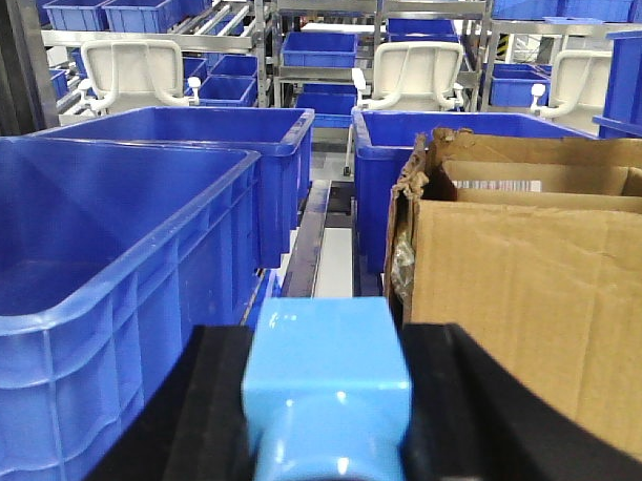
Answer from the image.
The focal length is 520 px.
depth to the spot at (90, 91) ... 2.464 m
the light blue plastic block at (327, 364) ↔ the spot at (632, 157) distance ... 0.529 m
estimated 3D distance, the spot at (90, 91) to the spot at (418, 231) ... 2.530 m
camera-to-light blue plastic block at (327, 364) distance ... 0.091 m
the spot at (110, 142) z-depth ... 0.606 m
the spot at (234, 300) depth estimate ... 0.536 m
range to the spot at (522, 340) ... 0.330 m
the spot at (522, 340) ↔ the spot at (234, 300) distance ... 0.297 m
